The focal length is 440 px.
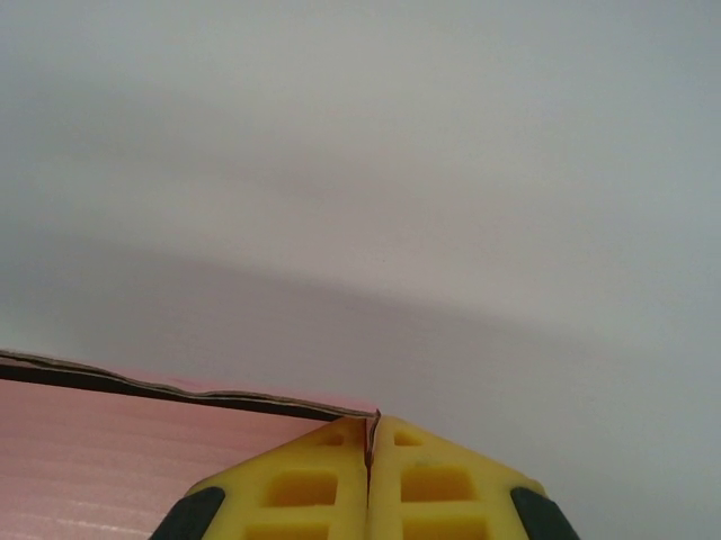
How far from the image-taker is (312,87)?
327 mm

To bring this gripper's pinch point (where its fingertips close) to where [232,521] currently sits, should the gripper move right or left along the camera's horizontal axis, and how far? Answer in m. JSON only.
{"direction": "left", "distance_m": 0.018}

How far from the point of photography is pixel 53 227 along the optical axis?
0.266 m

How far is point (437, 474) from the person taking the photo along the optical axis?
0.071m

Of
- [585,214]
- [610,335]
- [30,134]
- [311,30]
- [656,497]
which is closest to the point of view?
[656,497]

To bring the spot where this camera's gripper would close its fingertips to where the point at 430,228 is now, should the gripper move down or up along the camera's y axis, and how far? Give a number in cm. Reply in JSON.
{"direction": "up", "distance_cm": 6.0}

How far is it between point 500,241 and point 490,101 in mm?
121

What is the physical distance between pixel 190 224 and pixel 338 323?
11.2 centimetres

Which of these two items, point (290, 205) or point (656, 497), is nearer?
point (656, 497)

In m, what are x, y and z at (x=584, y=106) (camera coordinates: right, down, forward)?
(0.158, -0.116, 0.311)

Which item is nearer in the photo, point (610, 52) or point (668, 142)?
point (668, 142)

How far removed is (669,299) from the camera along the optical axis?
233mm

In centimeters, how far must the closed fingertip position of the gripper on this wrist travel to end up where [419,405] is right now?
12.1

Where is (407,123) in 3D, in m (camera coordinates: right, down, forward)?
(0.031, -0.102, 0.305)

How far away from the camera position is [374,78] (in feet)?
1.083

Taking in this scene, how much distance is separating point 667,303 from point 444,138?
164 mm

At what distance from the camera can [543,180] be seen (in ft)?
0.907

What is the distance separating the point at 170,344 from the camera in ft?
0.742

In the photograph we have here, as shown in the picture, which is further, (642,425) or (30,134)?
(30,134)

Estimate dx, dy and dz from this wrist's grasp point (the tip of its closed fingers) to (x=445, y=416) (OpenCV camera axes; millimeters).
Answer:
(38, 33, 111)

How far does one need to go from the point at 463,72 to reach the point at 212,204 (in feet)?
0.689

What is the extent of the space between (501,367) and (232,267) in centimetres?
15.4

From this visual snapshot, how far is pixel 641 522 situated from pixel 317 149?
0.263m

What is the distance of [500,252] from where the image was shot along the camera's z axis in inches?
9.84

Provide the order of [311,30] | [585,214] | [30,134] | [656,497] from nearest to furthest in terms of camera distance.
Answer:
[656,497] < [585,214] < [30,134] < [311,30]

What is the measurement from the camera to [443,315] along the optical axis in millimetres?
231

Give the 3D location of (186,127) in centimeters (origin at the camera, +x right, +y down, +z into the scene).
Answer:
(-12.4, -10.0, 30.8)
